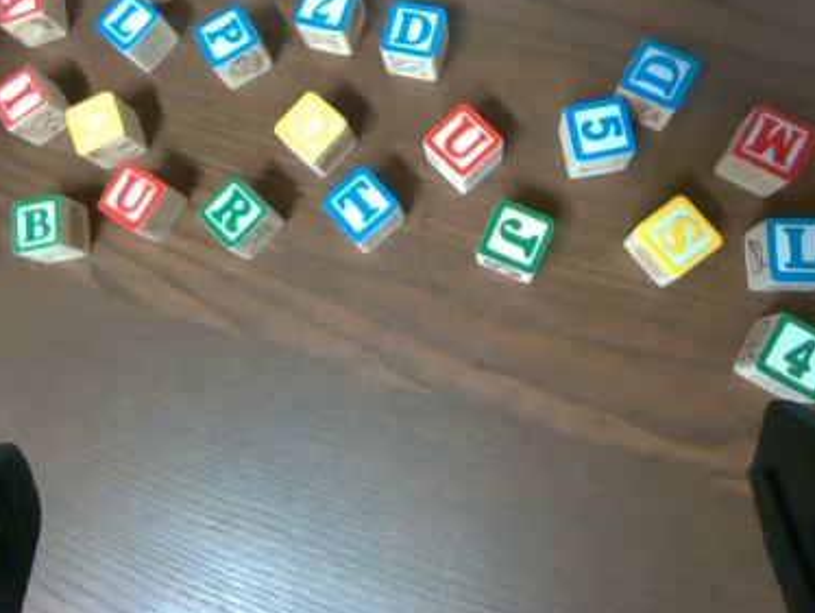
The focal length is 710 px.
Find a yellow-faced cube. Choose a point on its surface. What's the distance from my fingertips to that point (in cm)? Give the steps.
Where the fingertips would meet: pixel (370, 483), depth ≈ 9.5 cm
Yellow-faced cube: pixel (672, 241), depth ≈ 33.2 cm
Forward = object depth - fingertip depth = 33.2 - 9.5 = 23.7 cm
Right of the fingertips ≈ 14.2 cm
Down from the fingertips ≈ -2.6 cm
Total distance = √(forward² + right² + down²) = √(23.7² + 14.2² + (-2.6)²) = 27.8 cm
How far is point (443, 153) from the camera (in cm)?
36.0
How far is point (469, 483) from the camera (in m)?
0.351
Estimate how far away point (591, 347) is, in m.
0.356
